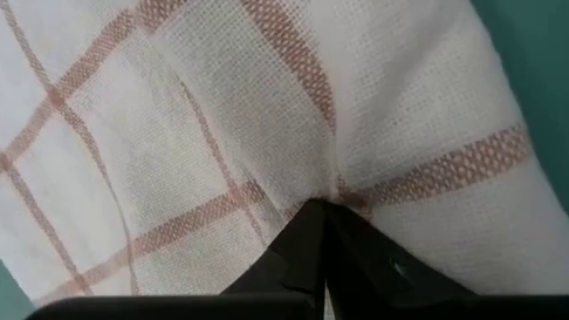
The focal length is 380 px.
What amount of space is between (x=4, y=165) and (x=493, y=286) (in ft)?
0.656

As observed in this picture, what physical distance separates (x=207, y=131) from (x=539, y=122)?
0.088 metres

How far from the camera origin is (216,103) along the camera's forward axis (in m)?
0.110

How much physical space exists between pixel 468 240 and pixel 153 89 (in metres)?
0.101

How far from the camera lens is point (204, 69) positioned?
10.8 cm

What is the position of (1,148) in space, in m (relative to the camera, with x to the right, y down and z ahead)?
(-0.128, -0.005, 0.170)

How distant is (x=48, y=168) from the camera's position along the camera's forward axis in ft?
0.528

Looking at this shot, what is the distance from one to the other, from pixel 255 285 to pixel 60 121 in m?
0.124

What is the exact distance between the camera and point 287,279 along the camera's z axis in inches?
2.49

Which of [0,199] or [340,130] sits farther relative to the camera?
[0,199]

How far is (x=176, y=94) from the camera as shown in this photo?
0.392 ft

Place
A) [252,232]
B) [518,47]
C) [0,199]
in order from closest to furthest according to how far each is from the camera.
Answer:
[518,47] → [252,232] → [0,199]

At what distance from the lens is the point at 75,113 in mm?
141

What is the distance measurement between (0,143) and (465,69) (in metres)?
0.189

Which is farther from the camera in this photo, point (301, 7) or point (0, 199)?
point (0, 199)

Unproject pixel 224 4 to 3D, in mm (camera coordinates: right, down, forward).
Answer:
(-16, -42, 101)

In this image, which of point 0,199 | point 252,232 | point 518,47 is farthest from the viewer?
point 0,199

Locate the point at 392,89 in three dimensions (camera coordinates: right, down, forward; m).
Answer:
(0.026, -0.017, 0.089)

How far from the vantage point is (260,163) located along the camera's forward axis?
0.361 ft

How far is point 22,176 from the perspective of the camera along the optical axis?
170mm

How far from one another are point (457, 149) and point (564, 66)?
0.028 meters

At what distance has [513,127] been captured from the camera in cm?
8.3

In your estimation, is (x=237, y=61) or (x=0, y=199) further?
(x=0, y=199)
